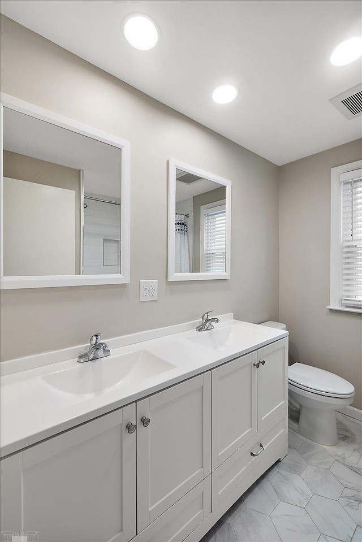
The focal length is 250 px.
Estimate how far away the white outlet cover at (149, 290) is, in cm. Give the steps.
Opposite edges: (148, 280), (148, 301)
True size ≈ 13.3 cm
Size in pixels = 301 - 280 = 21 px
Distance from the camera = focal length · true size / size in pixels = 250 · 13.3 / 21 = 158.3 cm
